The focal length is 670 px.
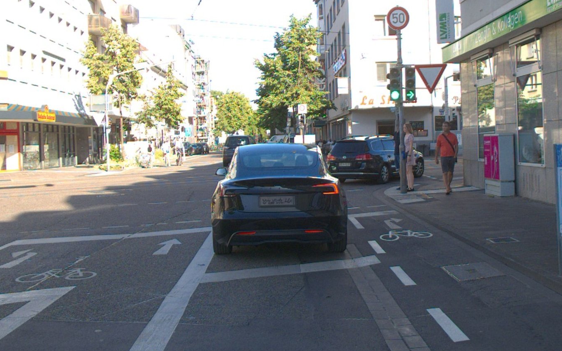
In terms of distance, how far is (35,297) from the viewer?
22.7 ft

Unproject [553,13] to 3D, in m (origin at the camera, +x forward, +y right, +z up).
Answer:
(11.34, 4.72, 2.68)

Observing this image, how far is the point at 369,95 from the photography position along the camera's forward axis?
151ft

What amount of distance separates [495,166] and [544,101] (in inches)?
69.4

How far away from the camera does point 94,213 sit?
584 inches

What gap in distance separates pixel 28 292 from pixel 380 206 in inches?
336

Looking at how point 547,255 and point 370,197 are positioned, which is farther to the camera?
point 370,197

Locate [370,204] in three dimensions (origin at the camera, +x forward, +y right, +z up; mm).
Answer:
(14835, 1983, -616)

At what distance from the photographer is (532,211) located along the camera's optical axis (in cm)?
1146

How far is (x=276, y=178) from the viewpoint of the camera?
8.27 metres

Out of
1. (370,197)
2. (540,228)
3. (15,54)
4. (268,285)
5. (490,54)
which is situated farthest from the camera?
(15,54)

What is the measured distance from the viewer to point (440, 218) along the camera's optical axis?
1147cm

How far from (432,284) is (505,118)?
360 inches

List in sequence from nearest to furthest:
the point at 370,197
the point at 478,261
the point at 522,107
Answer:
the point at 478,261 < the point at 522,107 < the point at 370,197

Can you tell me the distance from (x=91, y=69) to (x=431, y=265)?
39.6 m

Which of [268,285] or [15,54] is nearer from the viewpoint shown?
[268,285]

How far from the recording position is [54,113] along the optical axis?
44.0 m

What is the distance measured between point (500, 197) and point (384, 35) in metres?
33.2

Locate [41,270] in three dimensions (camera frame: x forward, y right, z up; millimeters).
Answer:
(8446, -2963, -1125)

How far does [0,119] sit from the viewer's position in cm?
3348

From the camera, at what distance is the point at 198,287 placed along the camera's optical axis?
7.22 meters

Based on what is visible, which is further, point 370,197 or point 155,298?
point 370,197

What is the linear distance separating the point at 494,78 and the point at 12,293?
11973 mm
